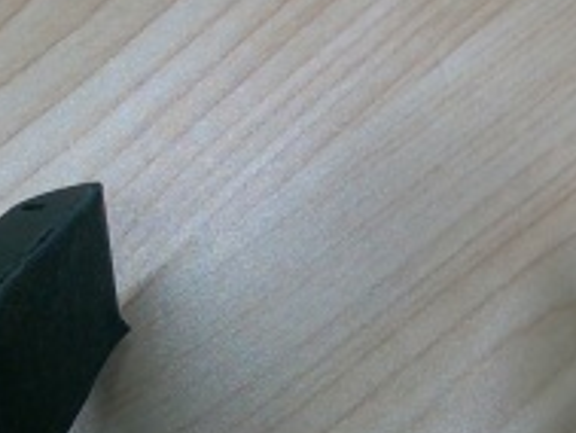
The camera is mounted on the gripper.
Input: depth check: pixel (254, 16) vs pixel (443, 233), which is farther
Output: pixel (254, 16)
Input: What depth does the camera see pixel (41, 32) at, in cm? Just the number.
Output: 13.4
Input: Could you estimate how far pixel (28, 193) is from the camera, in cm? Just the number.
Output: 11.9
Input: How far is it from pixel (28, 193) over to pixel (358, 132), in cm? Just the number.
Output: 5.9
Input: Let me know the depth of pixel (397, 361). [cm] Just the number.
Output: 10.2
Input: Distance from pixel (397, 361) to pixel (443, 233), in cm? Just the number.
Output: 2.4
